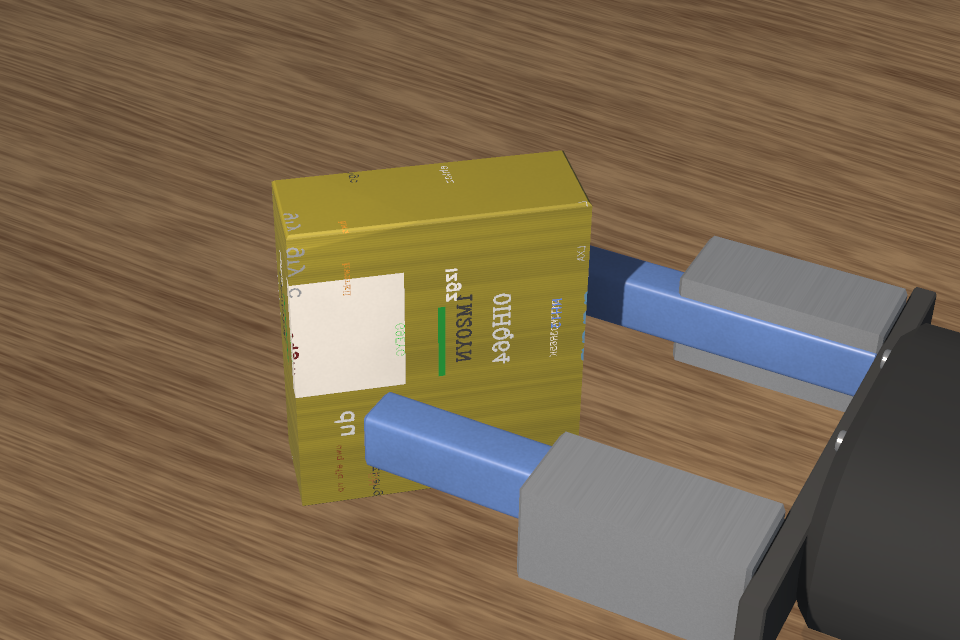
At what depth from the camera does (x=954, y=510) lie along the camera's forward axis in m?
0.36

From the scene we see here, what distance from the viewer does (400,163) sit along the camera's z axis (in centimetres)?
202.6

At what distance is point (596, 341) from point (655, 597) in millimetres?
1489

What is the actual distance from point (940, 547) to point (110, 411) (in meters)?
1.54

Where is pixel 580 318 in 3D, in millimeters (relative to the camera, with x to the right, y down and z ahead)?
(25, 0, 443)

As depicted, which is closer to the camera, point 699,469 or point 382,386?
point 382,386

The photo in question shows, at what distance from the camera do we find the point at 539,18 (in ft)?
7.11

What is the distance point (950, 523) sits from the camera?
363mm

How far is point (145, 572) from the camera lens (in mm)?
1708

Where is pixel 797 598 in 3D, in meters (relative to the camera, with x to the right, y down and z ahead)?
(0.070, 0.062, 0.386)

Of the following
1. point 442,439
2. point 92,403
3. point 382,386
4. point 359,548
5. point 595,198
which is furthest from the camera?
point 595,198

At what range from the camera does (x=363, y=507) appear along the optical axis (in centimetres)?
174.7

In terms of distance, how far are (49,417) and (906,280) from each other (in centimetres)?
92.9

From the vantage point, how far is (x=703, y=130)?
204.8 centimetres

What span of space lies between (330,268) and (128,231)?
159.8 cm

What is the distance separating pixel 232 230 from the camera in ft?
6.46

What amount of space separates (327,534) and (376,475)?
4.229 ft

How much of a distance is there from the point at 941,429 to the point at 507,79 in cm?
175.5

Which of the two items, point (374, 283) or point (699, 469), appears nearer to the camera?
point (374, 283)

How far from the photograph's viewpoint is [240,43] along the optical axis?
7.058ft

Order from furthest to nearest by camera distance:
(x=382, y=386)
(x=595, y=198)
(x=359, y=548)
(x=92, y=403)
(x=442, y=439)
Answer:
(x=595, y=198)
(x=92, y=403)
(x=359, y=548)
(x=382, y=386)
(x=442, y=439)

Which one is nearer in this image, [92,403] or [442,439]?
[442,439]

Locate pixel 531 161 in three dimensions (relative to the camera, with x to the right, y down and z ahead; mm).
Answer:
(13, -40, 439)
